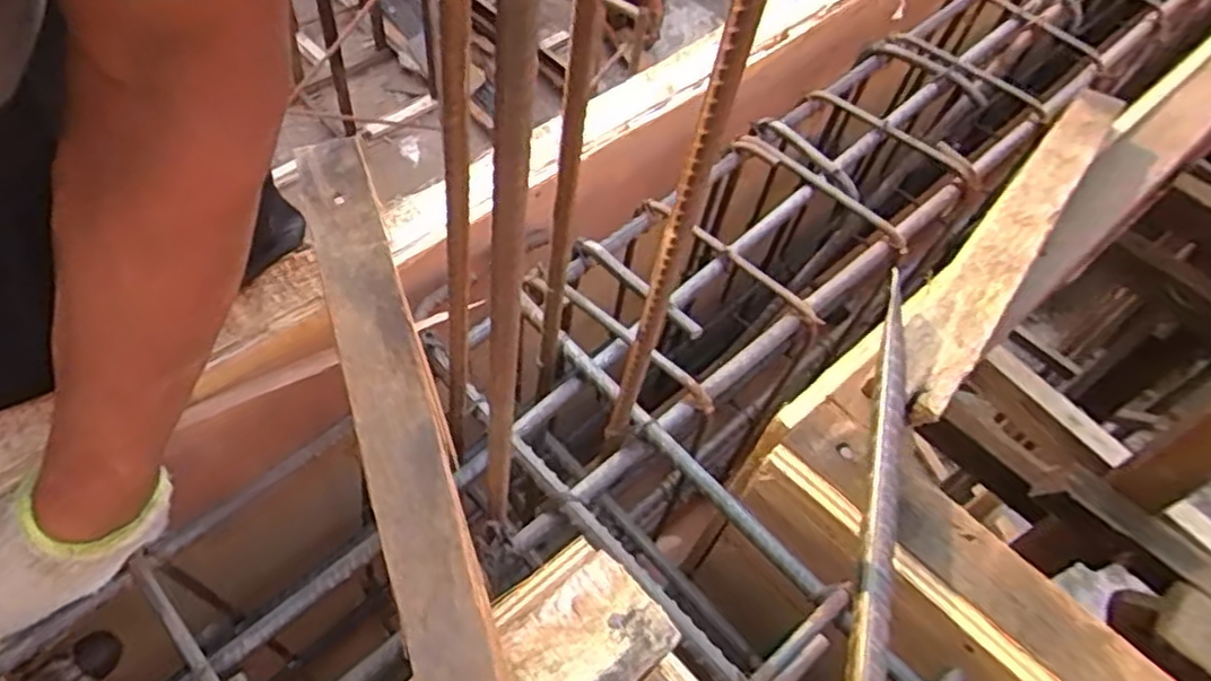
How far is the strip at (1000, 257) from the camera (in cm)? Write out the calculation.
Endpoints: (1122, 102), (910, 405)
Physical size ≈ 24.6 cm
Size in pixels = sqrt((1122 - 910)^2 + (405 - 102)^2) = 370 px
Focal length ≈ 800 px
Distance from the camera = focal length * physical size / size in pixels = 800 * 24.6 / 370 = 53.2 cm
